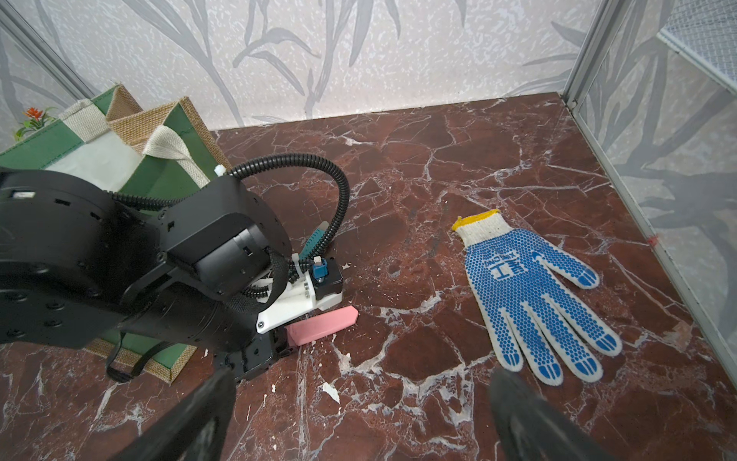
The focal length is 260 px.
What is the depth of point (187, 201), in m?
0.182
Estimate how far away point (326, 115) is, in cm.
68.4
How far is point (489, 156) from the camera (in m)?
0.478
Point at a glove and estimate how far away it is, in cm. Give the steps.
Position in the image: (531, 309)
Opposite edges: (482, 314), (596, 275)
Span in pixels = √((596 - 482)² + (314 - 275)²) = 120 px
Physical span ≈ 14.9 cm
Depth = focal length · physical span / span in pixels = 260 · 14.9 / 120 = 32.3 cm
